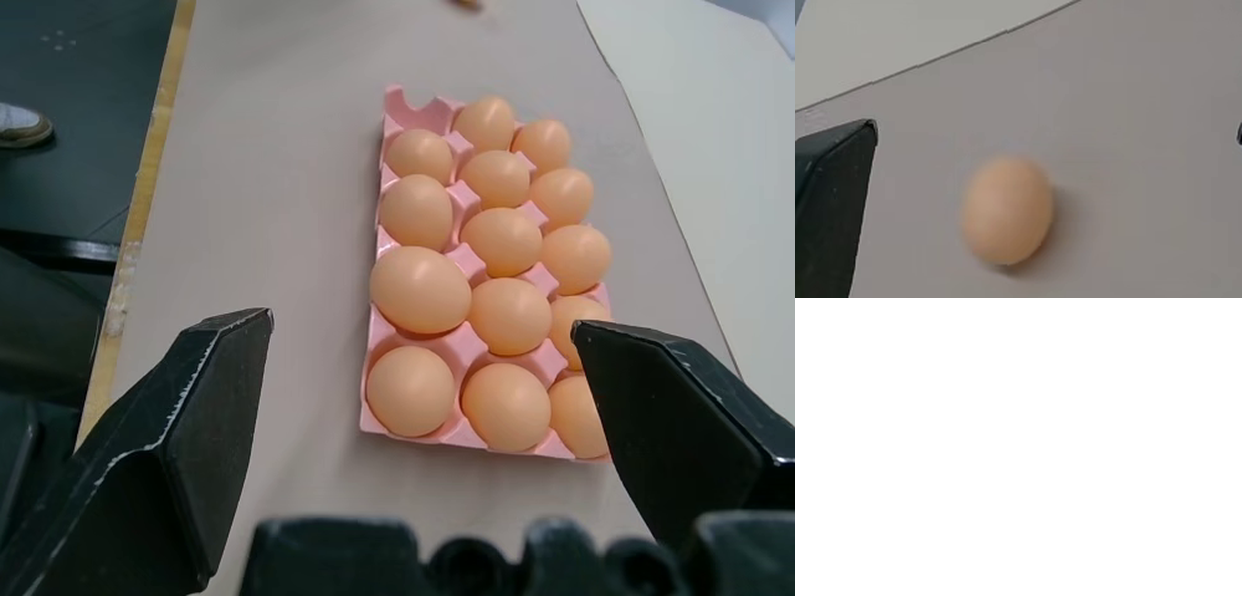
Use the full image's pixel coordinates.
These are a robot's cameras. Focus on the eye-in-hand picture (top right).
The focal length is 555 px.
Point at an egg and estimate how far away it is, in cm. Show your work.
Position in the image: (1007, 209)
Edge pixels: (970, 248), (1046, 172)
Span in the image = sqrt((1046 - 970)^2 + (248 - 172)^2) = 107 px
True span ≈ 4.7 cm
Depth = focal length * true span / span in the image = 555 * 4.7 / 107 = 24.4 cm
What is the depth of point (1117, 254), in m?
0.230
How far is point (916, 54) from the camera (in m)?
0.415
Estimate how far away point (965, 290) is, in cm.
24.6
